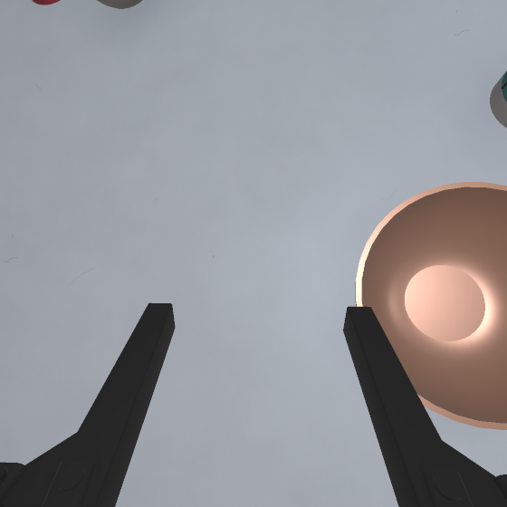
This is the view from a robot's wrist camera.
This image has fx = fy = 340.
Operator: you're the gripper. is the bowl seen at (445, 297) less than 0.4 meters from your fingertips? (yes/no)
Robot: yes
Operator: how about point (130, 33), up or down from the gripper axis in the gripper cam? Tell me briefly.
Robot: Up.
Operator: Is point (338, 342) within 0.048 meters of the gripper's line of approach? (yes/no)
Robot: no
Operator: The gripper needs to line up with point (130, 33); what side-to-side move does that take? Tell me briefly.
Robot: 0.118 meters to the left to line up with point (130, 33).
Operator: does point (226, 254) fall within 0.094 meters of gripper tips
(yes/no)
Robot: no
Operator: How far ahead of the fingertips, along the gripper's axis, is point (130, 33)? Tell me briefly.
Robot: Point (130, 33) is 0.266 meters ahead.
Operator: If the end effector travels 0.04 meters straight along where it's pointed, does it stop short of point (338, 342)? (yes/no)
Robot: yes
